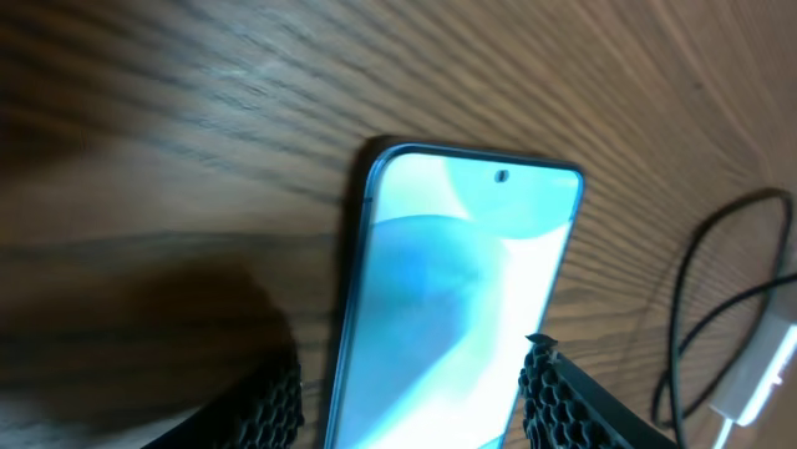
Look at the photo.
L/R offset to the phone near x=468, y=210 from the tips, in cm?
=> right: 1.8
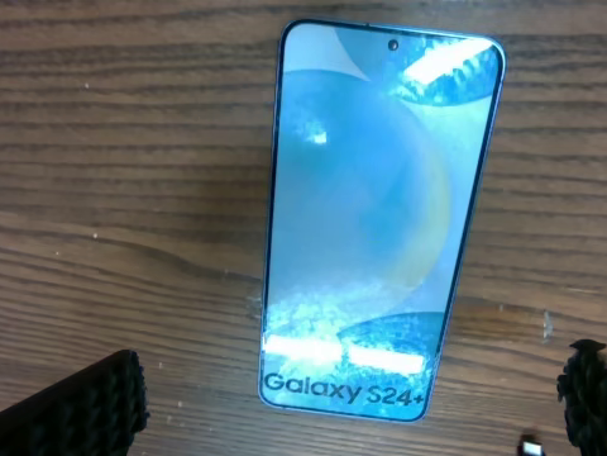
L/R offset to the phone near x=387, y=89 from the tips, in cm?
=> right: 1.6
